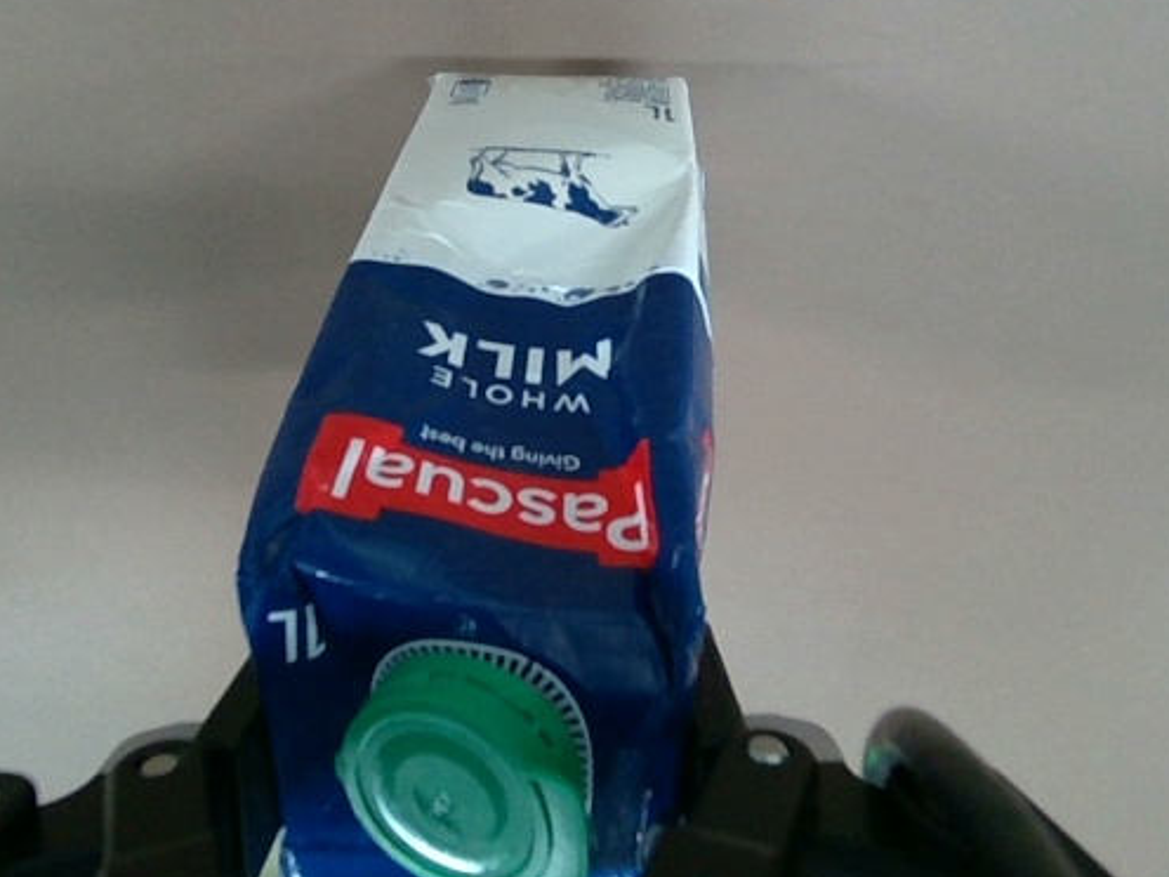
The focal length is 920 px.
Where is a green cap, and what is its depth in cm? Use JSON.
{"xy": [460, 769], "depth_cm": 10.9}
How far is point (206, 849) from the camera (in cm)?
9.1
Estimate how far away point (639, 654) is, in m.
0.111
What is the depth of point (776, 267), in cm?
34.1
